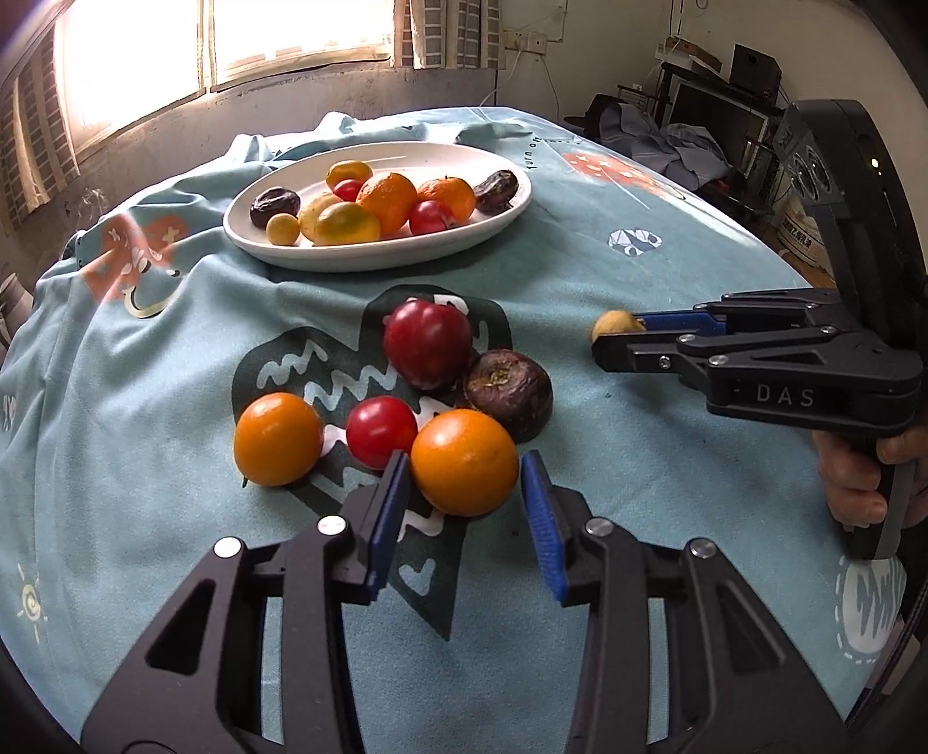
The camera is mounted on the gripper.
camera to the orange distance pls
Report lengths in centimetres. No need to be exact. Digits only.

10

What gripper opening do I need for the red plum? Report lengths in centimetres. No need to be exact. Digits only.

4

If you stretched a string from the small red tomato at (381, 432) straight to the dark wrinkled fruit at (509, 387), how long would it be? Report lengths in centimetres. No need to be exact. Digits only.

5

